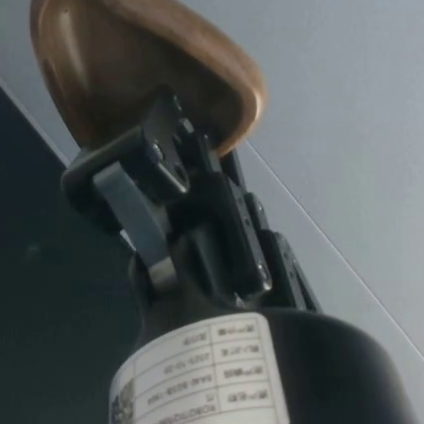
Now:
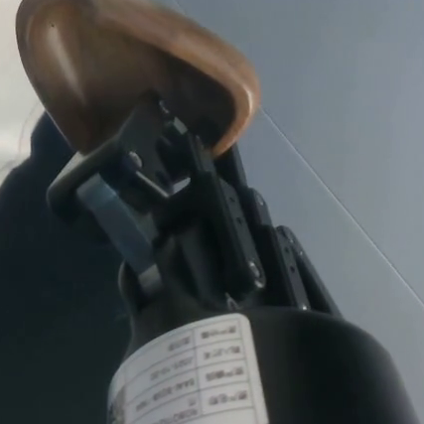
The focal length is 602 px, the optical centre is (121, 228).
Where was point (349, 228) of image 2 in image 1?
[247, 155]
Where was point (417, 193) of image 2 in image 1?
[309, 119]
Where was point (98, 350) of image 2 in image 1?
[10, 285]
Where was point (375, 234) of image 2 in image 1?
[271, 160]
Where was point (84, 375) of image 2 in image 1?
out of view
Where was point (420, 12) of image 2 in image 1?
out of view
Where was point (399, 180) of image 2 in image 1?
[293, 107]
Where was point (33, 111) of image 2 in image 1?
out of view
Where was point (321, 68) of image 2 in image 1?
out of view
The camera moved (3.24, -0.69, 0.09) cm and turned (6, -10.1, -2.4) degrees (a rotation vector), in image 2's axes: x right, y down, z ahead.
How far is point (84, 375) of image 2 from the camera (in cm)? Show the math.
Match in image 1: out of view, so can't triangulate
Depth ≈ 122.2 cm
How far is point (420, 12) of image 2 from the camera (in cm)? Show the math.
Match in image 1: out of view, so can't triangulate
Depth ≈ 93.0 cm
